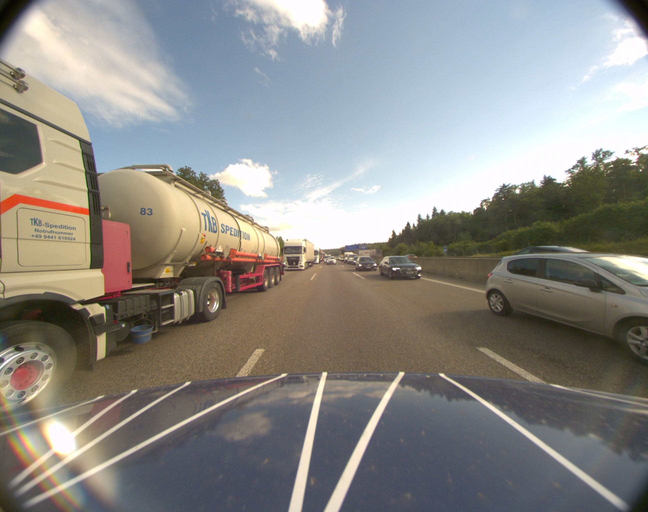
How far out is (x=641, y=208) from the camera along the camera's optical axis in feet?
87.3

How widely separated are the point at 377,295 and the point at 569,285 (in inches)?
221

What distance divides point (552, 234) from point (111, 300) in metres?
53.1

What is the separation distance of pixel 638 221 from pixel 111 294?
152 ft

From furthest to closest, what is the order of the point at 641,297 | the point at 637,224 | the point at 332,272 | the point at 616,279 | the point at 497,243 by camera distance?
the point at 497,243 > the point at 637,224 > the point at 332,272 > the point at 616,279 > the point at 641,297

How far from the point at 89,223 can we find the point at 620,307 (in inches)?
280

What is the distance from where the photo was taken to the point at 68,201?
103 inches

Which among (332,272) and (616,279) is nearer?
(616,279)

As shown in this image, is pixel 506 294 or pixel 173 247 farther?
pixel 506 294

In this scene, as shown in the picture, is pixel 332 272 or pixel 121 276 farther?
pixel 332 272

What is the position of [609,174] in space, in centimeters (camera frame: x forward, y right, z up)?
(6842, 8558, 2524)

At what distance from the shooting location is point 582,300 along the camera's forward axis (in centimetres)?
357

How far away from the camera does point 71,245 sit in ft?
8.64

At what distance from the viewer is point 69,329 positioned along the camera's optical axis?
9.09 feet

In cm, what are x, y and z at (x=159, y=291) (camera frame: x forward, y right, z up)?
(505, -368, -74)

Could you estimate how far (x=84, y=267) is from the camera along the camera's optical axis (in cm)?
279

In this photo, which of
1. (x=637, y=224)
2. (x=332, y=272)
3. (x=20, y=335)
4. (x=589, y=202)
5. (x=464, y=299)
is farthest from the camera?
(x=589, y=202)

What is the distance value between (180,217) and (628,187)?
347 feet

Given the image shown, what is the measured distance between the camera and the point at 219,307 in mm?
6094

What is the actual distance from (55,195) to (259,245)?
7662mm

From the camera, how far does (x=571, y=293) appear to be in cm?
366

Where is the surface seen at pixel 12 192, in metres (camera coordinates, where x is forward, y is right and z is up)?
(2.17, -2.98, 0.62)

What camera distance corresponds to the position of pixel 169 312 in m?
4.25
